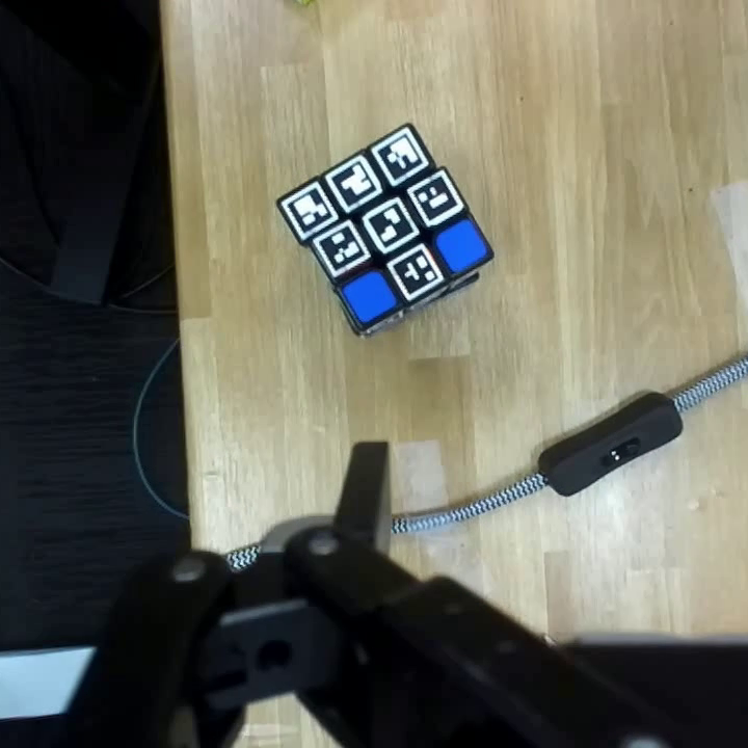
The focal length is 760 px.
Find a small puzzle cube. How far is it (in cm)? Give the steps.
Pixel: (377, 216)
Opposite edges: (346, 159), (428, 303)
Size in pixels = sqrt((428 - 346)^2 + (303 - 159)^2) = 166 px
Physical size ≈ 5.7 cm
Depth = focal length * physical size / size in pixels = 760 * 5.7 / 166 = 26.1 cm
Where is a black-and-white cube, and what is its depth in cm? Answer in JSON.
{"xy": [340, 247], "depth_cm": 26.1}
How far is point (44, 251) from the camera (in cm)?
103.9
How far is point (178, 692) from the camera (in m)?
0.09
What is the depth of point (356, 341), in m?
0.32
